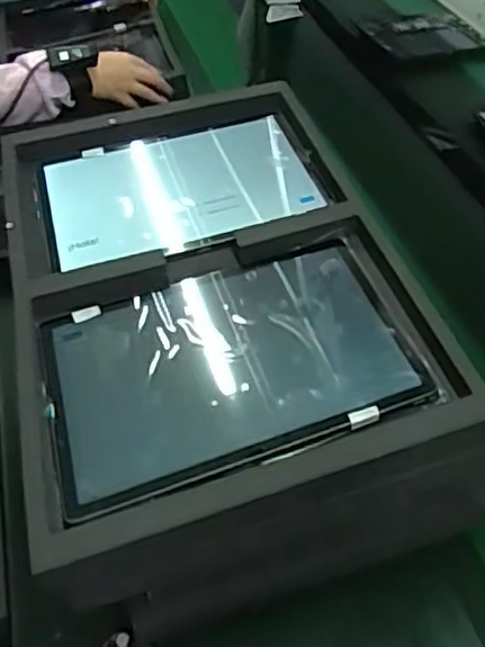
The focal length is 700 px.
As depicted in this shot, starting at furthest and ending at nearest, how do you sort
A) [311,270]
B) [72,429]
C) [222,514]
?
1. [311,270]
2. [72,429]
3. [222,514]

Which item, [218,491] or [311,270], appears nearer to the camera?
[218,491]

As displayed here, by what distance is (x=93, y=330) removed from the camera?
0.545 metres

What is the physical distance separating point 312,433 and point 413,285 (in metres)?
0.152

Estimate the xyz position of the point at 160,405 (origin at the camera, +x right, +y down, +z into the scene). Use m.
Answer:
(-0.056, 0.053, 0.504)

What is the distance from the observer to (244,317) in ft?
1.776

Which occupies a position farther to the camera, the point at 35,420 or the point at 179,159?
the point at 179,159

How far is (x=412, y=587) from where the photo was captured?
0.609 metres

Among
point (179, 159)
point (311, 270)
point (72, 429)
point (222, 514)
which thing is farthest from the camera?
point (179, 159)

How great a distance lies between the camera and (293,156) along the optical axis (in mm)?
670

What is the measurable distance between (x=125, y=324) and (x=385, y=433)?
0.211 m

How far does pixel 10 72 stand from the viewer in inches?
38.99

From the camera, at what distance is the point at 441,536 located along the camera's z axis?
57.8cm

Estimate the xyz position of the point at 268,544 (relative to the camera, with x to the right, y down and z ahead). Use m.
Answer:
(0.018, 0.136, 0.478)

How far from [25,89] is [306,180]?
553 millimetres

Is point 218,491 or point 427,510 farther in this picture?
point 427,510

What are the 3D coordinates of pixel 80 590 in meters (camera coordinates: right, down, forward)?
(-0.094, 0.152, 0.453)

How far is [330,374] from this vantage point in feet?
1.654

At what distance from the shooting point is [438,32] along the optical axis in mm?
1437

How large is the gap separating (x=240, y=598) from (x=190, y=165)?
382 millimetres

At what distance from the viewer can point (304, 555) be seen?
518 millimetres

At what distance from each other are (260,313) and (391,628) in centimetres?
28.4

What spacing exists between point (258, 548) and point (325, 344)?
14.2 cm
